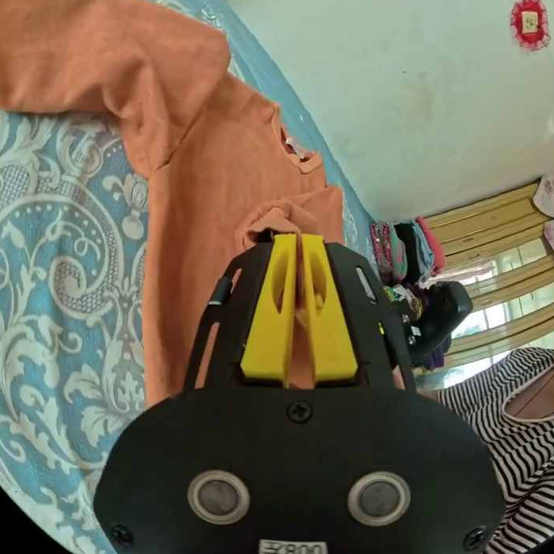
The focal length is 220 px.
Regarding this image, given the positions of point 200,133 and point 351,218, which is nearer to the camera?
point 200,133

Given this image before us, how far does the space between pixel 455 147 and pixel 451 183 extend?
0.55 m

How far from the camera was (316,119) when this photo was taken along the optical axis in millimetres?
1086

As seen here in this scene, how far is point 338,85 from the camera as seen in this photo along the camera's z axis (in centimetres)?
86.3

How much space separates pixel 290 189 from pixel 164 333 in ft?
1.69

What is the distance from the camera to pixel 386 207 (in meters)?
2.04

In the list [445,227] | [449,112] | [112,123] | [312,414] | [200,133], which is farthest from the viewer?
[445,227]

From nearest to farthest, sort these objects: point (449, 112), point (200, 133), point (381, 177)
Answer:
point (200, 133), point (449, 112), point (381, 177)

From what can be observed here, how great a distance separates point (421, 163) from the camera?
4.661ft

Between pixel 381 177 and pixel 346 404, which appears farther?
pixel 381 177

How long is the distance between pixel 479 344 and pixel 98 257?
2.95 meters

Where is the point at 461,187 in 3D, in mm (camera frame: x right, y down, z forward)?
(1945, -885, 1705)

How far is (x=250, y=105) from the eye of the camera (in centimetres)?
45.0

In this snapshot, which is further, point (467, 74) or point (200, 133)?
point (467, 74)

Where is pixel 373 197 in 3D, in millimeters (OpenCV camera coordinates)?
(911, -733, 1880)

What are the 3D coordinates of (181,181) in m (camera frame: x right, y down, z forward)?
(-0.129, -0.120, 0.262)

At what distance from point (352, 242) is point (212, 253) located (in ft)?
3.17

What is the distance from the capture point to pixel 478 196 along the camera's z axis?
186.1 cm

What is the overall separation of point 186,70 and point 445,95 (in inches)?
60.03

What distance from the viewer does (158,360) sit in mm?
192

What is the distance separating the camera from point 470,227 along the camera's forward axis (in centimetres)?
192.8

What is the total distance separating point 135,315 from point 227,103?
0.45 metres

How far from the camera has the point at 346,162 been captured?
1446 millimetres
